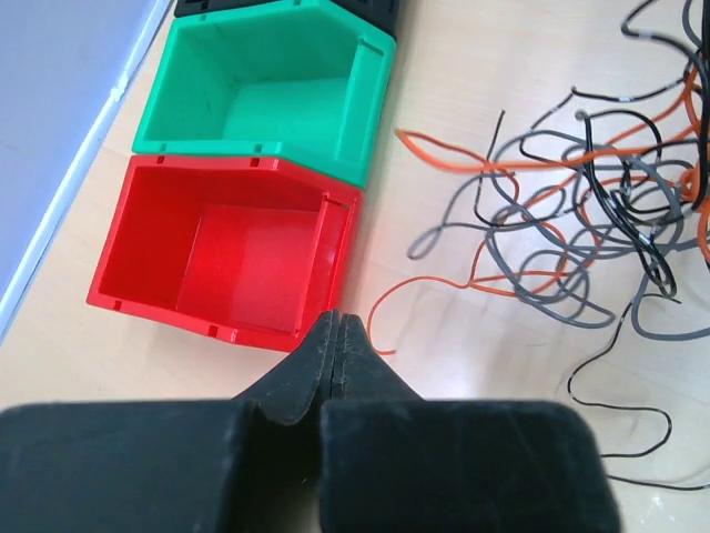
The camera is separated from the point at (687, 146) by 25.9 centimeters.
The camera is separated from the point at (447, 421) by 3.3 centimeters.
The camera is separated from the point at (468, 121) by 31.8 centimeters.
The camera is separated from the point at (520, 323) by 27.4 centimeters.
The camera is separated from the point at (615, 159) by 27.3 centimeters.
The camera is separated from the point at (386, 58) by 32.0 centimeters.
